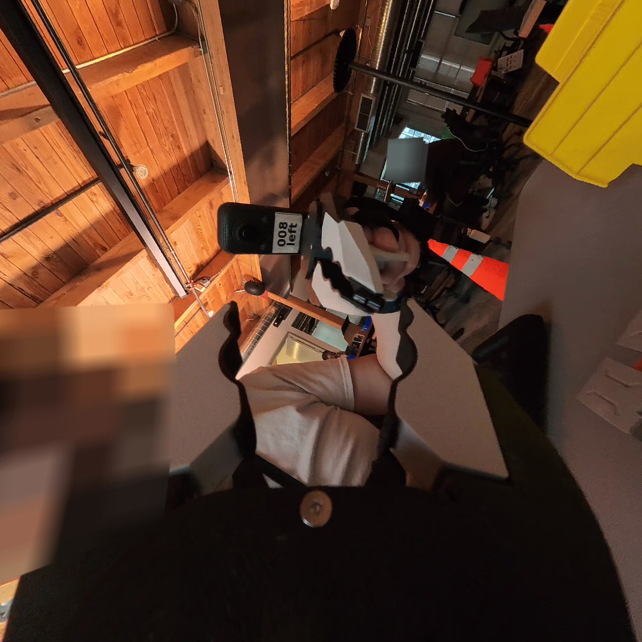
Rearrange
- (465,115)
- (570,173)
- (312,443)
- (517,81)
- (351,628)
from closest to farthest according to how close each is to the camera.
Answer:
1. (351,628)
2. (570,173)
3. (312,443)
4. (465,115)
5. (517,81)

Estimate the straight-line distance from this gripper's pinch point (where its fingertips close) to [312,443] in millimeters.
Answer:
295

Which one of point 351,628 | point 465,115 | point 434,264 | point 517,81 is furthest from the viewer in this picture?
point 517,81

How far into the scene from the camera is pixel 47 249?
7.388 ft

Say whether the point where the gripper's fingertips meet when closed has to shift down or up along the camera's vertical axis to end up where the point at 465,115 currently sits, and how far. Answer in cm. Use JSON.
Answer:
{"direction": "up", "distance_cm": 335.9}

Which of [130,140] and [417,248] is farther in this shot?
[130,140]

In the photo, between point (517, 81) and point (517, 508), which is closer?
point (517, 508)

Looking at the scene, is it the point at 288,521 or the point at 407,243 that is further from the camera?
the point at 407,243

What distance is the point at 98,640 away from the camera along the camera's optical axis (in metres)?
0.037

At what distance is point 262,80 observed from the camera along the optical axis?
8.167 ft

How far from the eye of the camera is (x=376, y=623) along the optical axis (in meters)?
0.038

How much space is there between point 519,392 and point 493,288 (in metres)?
1.358

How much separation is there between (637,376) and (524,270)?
0.264 metres

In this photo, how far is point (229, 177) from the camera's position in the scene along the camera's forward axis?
347.4 centimetres

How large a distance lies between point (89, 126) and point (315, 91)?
4.376 m

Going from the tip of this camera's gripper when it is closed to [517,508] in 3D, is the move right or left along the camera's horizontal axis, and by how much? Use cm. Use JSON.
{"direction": "right", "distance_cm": 4.1}

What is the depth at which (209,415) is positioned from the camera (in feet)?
0.237

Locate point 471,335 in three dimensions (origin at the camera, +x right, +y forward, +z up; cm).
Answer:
(125.0, 223.6, -11.8)

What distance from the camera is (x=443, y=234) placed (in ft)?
8.067

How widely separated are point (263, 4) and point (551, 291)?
3.071 metres

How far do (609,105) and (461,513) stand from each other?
270 mm

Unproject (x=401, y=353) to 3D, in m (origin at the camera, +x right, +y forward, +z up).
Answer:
(0.032, 0.107, -0.013)

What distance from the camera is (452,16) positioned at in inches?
192.54

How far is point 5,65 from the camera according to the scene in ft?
5.396

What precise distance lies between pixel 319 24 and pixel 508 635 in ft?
20.989

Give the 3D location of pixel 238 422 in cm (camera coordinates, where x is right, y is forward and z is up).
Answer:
(-2.2, 7.1, -2.7)

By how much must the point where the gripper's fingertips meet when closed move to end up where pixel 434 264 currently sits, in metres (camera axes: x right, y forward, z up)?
(1.012, 2.243, 0.491)
